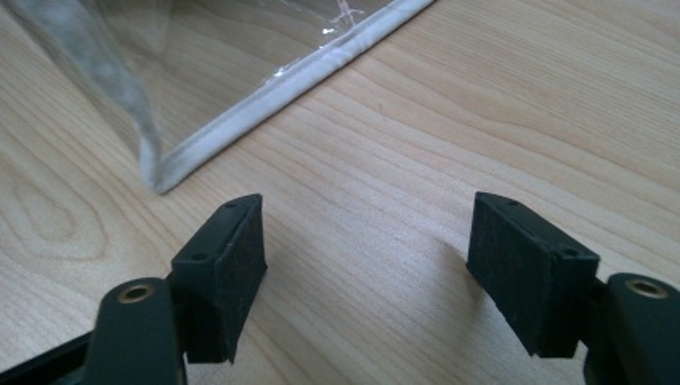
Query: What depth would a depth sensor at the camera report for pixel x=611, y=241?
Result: 0.116 m or so.
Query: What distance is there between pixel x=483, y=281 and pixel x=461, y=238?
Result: Close to 0.025 m.
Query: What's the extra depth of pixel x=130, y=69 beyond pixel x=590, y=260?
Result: Estimated 0.087 m.
